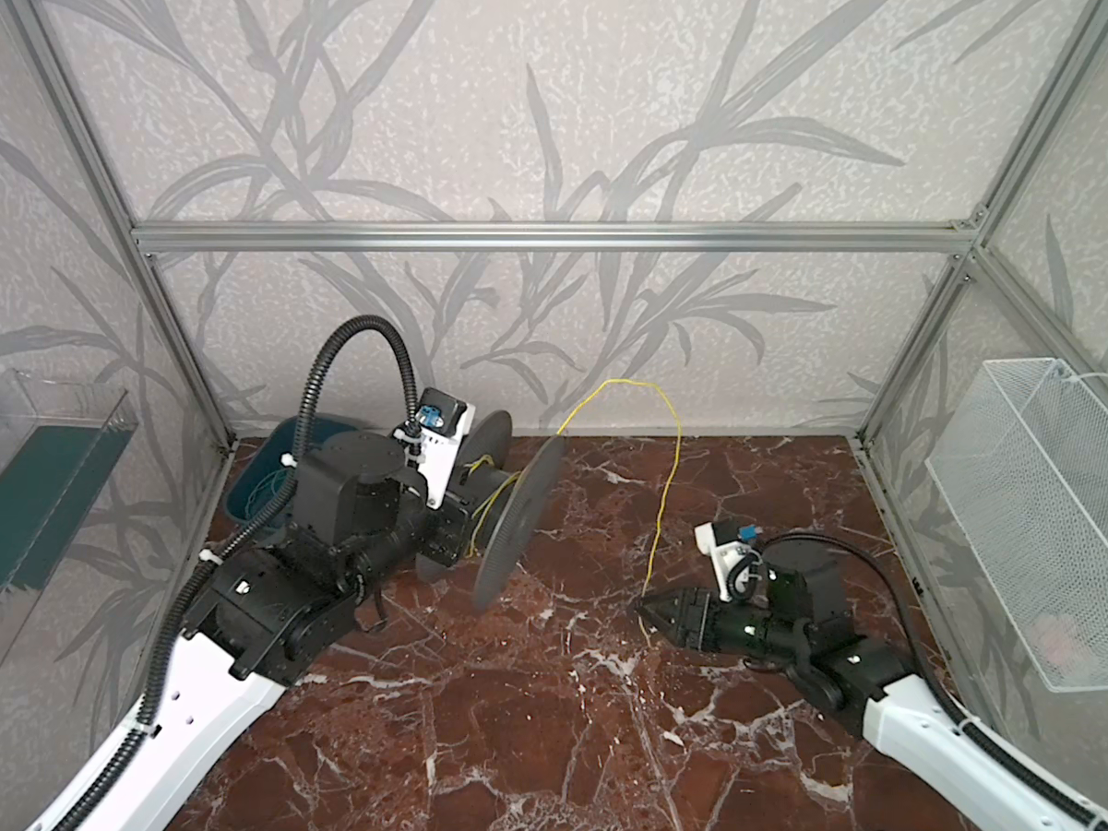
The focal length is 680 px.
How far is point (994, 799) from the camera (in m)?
0.477
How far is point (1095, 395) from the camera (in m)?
0.760
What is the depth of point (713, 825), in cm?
81.9
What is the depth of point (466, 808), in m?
0.835
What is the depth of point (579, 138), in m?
0.889
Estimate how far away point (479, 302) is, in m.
1.075
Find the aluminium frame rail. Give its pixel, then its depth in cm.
(151, 241), 95.9 cm
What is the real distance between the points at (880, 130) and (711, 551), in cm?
60.8
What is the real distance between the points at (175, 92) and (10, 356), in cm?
37.9
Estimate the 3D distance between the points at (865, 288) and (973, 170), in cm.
19.8
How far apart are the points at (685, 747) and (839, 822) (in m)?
0.195
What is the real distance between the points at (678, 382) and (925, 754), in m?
0.783
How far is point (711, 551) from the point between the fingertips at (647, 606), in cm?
10.8
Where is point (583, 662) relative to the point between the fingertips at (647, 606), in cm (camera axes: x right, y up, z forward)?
-6.0, -10.6, 15.8
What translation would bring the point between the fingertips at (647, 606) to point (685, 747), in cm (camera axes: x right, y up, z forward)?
6.4, -19.6, 8.0
